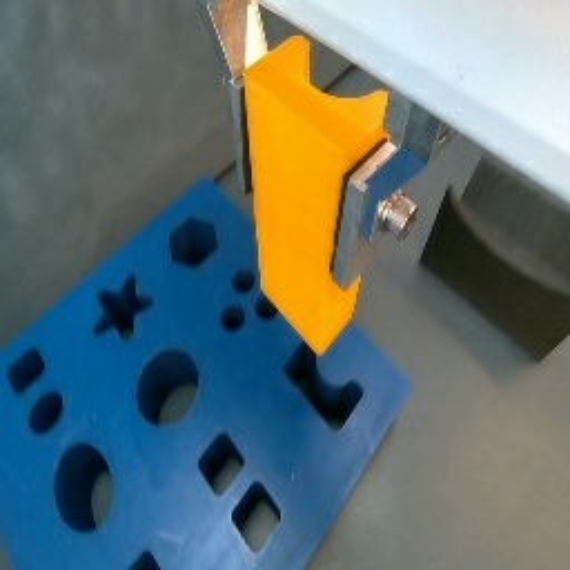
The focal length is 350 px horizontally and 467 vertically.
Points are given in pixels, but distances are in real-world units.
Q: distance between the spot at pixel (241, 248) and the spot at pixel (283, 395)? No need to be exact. around 10 centimeters
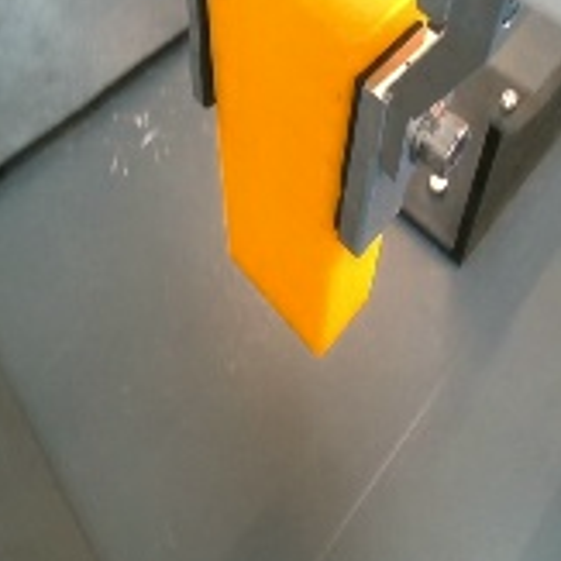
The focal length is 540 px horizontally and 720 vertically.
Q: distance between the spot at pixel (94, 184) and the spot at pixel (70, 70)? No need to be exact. around 6 centimeters
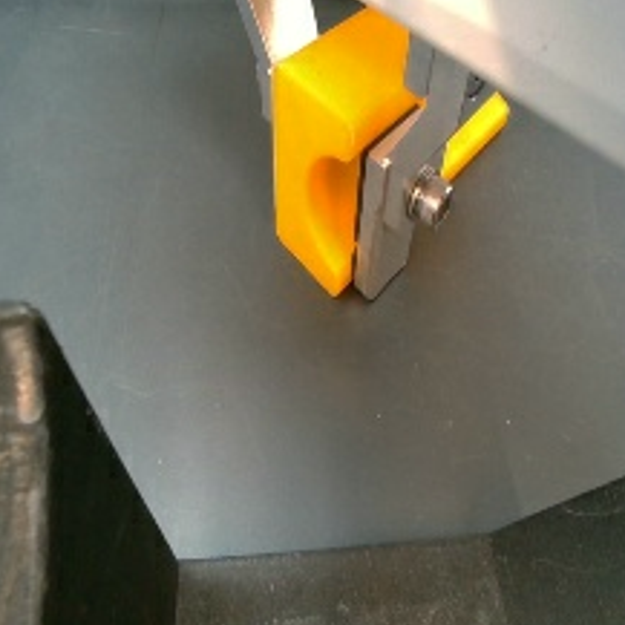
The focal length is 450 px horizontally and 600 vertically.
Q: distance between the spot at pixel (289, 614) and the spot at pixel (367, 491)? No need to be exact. around 3 centimeters
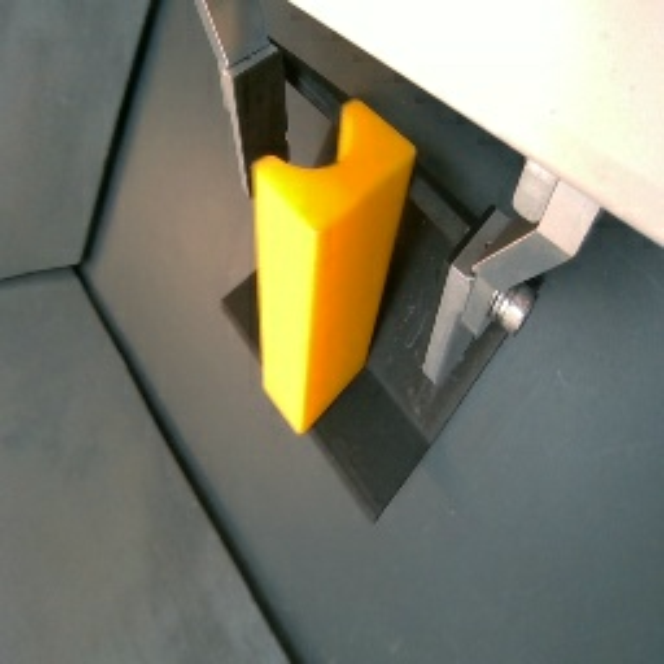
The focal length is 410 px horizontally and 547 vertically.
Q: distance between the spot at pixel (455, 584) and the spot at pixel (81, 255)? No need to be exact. around 35 centimeters
